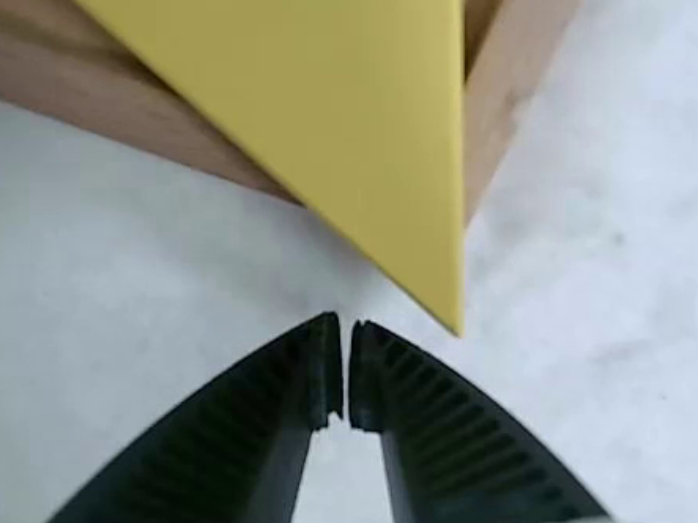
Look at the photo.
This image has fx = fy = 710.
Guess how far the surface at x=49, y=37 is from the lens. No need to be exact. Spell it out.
eleven centimetres
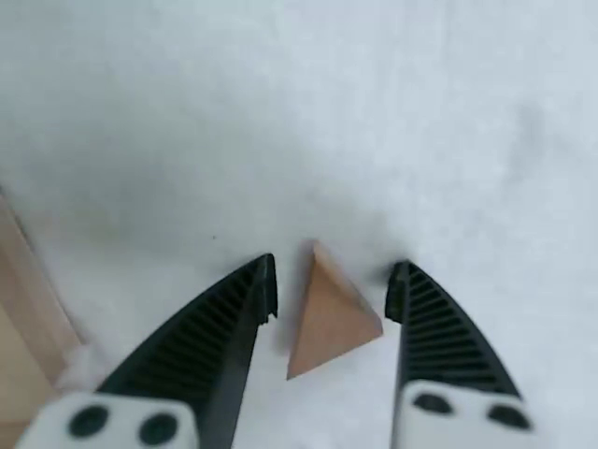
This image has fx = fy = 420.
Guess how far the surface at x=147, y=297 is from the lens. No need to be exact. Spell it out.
thirteen centimetres
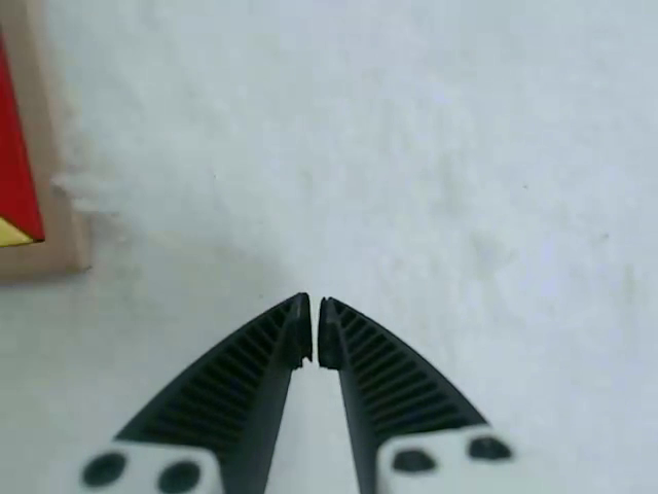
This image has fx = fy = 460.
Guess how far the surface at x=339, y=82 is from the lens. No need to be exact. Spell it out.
fifteen centimetres
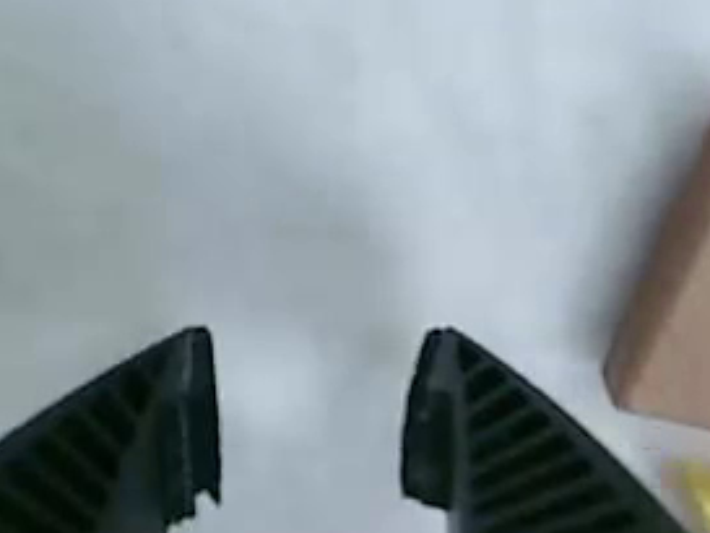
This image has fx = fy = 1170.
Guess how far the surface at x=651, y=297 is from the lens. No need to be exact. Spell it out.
twelve centimetres
